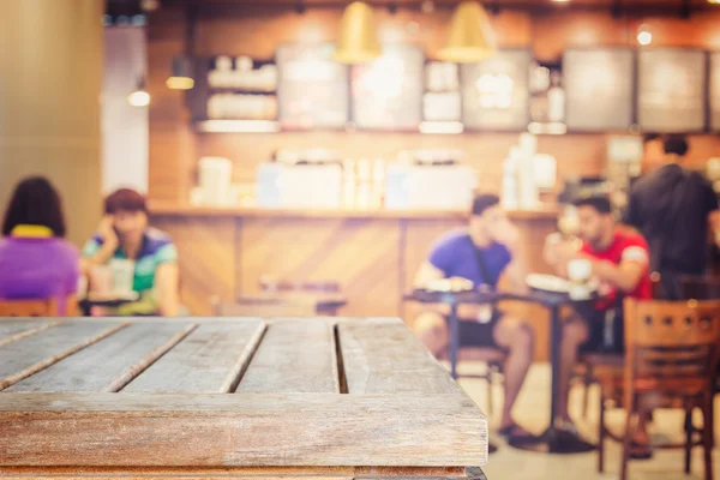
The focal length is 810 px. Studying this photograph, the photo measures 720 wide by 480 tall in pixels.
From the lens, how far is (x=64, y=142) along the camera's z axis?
6297mm

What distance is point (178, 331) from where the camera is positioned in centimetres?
167

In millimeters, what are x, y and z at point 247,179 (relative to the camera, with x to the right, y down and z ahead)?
(-1007, -544, 7309)

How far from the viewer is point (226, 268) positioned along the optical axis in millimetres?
6086

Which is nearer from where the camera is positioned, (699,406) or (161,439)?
(161,439)

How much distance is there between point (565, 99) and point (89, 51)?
161 inches

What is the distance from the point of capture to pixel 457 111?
7098mm

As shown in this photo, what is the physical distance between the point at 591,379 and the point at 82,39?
474 cm

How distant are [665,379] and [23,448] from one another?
118 inches

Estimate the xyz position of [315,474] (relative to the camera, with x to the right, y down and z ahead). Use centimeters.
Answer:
(-6, 30, 103)

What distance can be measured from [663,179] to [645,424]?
1875 millimetres

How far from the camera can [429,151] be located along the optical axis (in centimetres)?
703

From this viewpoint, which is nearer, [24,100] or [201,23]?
[24,100]

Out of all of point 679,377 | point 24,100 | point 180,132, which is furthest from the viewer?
point 180,132

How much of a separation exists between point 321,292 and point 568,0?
13.5 ft

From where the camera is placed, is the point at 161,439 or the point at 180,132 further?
the point at 180,132

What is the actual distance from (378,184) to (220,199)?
4.23 feet

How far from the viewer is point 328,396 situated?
1088mm

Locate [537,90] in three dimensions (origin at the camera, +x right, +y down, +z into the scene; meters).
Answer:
(1.58, -1.33, 7.27)

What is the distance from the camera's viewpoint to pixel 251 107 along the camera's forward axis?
7090 millimetres

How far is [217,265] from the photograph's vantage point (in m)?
6.07

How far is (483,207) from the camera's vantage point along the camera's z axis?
14.3ft

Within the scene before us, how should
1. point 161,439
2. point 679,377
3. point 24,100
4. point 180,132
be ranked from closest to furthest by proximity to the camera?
point 161,439 → point 679,377 → point 24,100 → point 180,132
